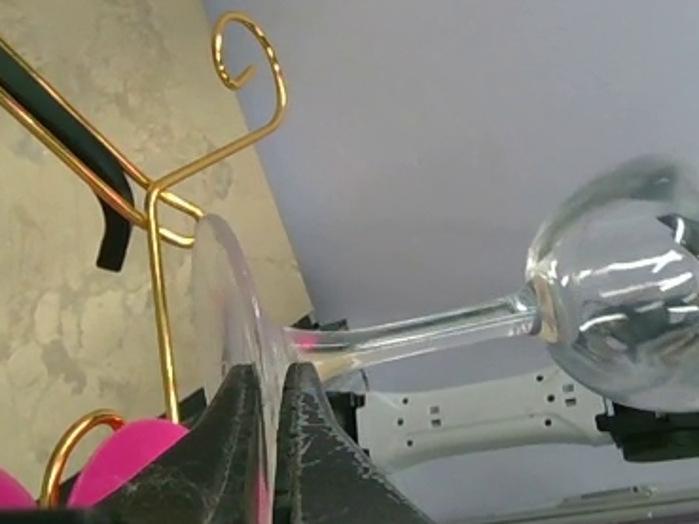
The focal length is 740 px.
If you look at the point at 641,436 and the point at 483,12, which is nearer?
the point at 641,436

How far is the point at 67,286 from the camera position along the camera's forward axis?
22.75 inches

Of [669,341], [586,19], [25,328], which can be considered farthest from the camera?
[586,19]

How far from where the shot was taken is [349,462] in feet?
0.305

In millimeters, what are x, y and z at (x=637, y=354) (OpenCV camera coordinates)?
(79, 25, 205)

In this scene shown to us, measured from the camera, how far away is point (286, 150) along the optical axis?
92.2cm

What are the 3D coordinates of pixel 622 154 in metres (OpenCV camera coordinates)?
(0.284, -0.113, 0.778)

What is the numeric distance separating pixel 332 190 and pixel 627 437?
0.481 meters

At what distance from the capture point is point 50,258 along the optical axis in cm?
57.1

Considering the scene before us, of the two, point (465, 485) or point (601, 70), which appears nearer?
point (601, 70)

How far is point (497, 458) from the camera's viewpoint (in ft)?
2.959

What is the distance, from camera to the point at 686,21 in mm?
726

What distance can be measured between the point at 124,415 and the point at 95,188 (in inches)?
15.42

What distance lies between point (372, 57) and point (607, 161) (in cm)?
28.8

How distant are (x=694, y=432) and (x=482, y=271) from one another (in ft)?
1.194

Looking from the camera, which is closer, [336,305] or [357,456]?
[357,456]

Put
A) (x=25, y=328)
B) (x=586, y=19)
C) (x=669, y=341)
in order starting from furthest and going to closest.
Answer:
(x=586, y=19) > (x=25, y=328) > (x=669, y=341)

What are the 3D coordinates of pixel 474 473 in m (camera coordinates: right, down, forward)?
(0.154, 0.262, 0.919)

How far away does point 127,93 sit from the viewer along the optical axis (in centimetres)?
71.1

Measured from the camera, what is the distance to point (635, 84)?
2.485 feet

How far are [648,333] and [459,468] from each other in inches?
30.04

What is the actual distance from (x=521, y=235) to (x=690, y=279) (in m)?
0.649

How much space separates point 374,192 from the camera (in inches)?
35.18
